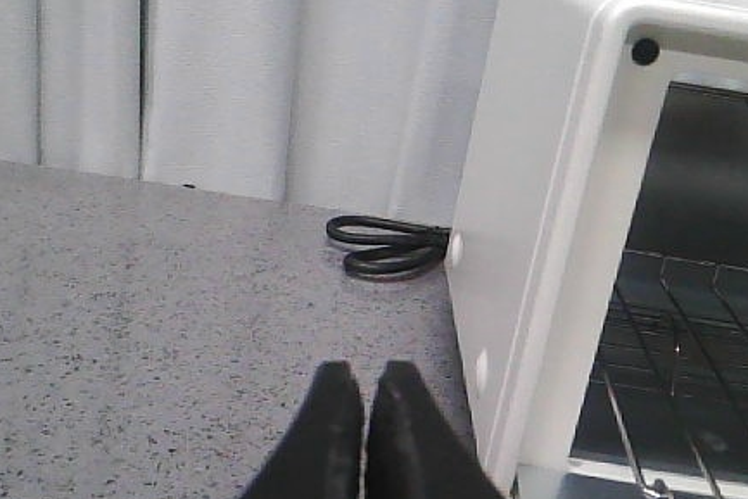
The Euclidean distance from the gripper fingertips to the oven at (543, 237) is 17.3 centimetres.
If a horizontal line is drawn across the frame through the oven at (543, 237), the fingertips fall below it.
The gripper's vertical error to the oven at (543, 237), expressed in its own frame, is 4.3 centimetres down.
